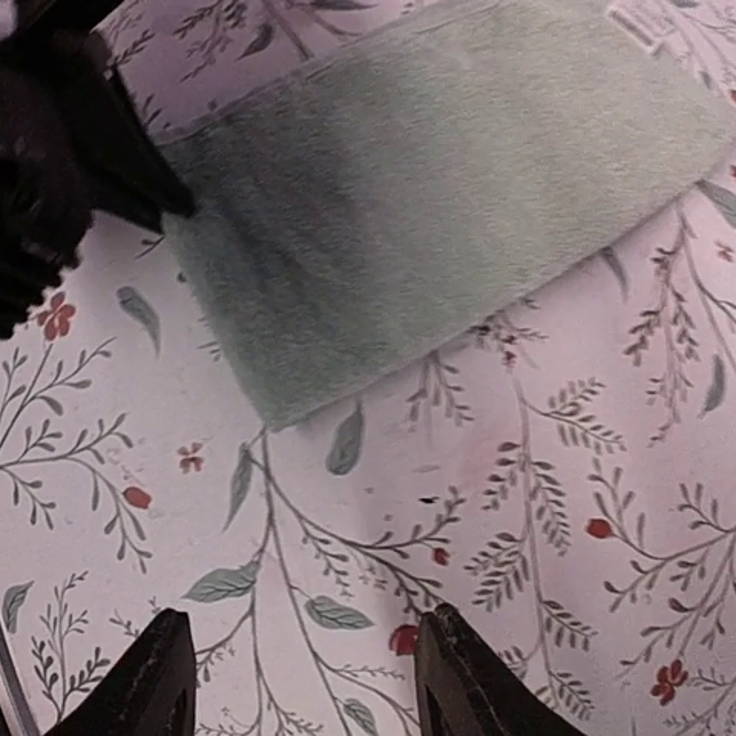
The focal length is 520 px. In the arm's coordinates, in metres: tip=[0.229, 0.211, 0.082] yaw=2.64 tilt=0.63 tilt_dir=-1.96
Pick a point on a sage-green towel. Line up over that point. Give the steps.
Sage-green towel: at (410, 183)
Going straight down, the gripper lands at: (323, 558)
Gap right in the picture ≈ 0.037 m
Gap up in the picture ≈ 0.134 m
Picture right, in the arm's axes = (cos(yaw), sin(yaw)) = (cos(2.64), sin(2.64)) = (-0.877, 0.481)
Picture up, in the arm's axes = (-sin(yaw), cos(yaw)) = (-0.481, -0.877)
Move = gap right × picture right + gap up × picture up = 0.037 × (-0.877, 0.481) + 0.134 × (-0.481, -0.877) = (-0.097, -0.100) m
New position = tip + move = (0.229, 0.211) + (-0.097, -0.100) = (0.132, 0.111) m
Length of the move = √((-0.097)² + (-0.100)²) = 0.139 m
Lined up before the move (within 0.02 m)? 0.139 ≥ 0.02, so no
